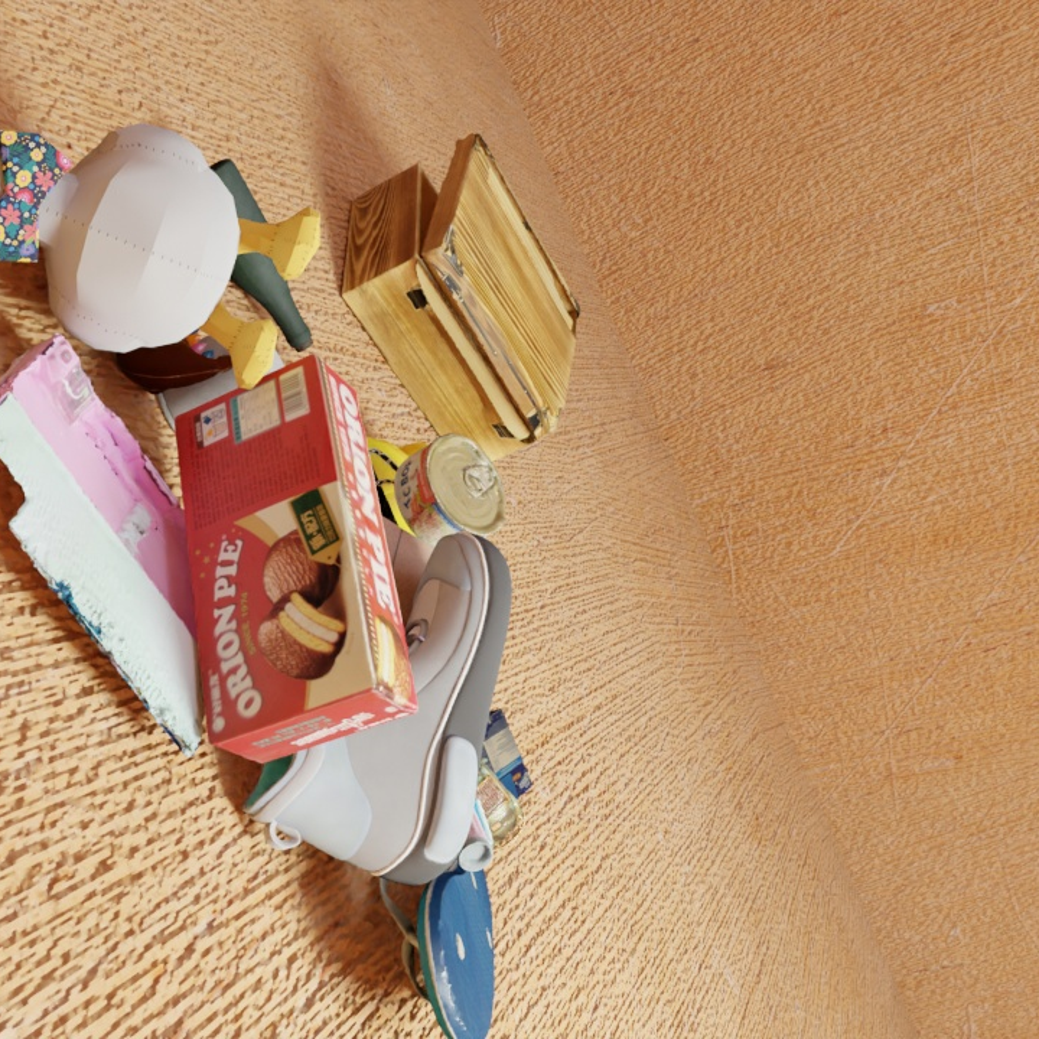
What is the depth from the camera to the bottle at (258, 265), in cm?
113.9
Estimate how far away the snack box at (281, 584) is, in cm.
82.7
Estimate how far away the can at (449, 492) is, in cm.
103.0
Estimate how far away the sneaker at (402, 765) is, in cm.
89.4
